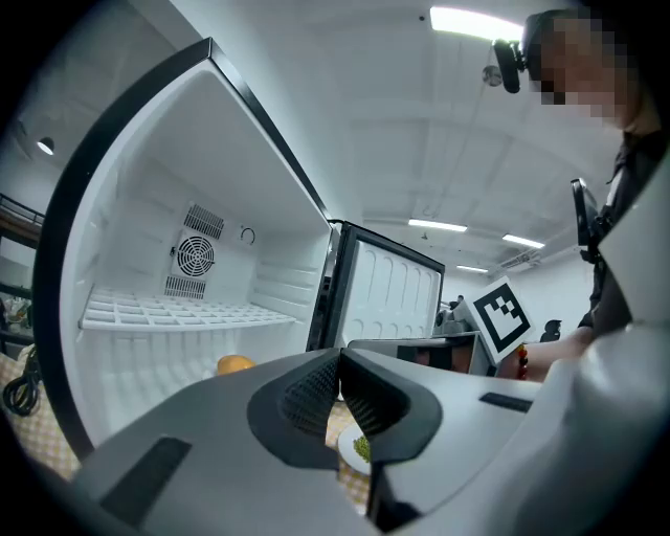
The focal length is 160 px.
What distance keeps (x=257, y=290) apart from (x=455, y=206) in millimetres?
4130

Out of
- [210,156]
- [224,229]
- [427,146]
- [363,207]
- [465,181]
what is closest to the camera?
[210,156]

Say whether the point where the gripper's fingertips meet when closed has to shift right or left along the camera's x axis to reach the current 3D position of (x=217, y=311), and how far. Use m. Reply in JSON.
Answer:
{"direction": "left", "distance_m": 0.221}

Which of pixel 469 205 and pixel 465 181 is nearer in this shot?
pixel 465 181

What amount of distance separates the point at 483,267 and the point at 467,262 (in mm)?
653

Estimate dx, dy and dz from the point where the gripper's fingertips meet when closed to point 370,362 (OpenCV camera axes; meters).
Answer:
(0.012, 0.002, -0.025)

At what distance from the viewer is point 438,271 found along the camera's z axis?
520mm

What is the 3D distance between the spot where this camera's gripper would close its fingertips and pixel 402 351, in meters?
0.060

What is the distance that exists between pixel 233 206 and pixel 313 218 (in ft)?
0.582

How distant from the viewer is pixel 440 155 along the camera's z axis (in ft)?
6.757

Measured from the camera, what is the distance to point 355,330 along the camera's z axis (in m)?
0.379

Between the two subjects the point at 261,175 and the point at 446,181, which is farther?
the point at 446,181

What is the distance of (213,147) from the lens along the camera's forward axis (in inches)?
5.66

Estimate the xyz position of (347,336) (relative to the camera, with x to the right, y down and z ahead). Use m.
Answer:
(0.024, 0.163, 0.365)

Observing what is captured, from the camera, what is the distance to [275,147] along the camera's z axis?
16.7 centimetres

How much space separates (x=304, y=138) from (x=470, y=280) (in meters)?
6.405

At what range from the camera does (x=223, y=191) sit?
23.9 cm

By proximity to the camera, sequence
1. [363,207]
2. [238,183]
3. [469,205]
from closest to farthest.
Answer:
[238,183], [469,205], [363,207]

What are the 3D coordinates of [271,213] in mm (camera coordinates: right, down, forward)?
(-144, -124, 323)

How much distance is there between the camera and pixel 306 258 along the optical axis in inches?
15.28

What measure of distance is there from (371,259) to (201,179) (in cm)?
40.8

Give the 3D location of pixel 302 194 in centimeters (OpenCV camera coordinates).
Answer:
(-6.2, -13.3, 26.0)

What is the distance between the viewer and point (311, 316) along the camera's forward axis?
1.171 ft

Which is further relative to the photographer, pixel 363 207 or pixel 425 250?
pixel 425 250

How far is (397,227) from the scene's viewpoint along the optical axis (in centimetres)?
431.6

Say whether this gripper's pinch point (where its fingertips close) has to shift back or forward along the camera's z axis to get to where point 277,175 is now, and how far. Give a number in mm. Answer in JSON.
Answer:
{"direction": "forward", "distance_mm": 103}

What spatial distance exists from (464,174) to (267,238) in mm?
3505
